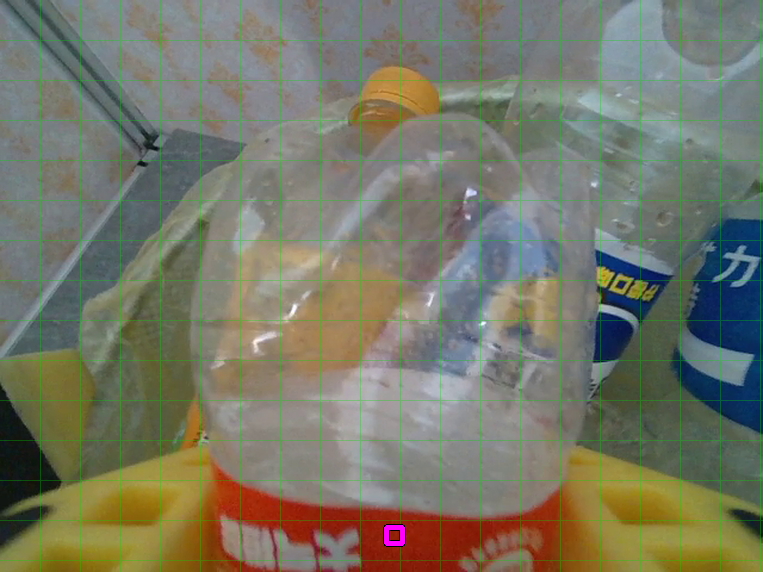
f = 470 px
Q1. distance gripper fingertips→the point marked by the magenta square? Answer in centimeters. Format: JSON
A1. {"answer_cm": 3.8}

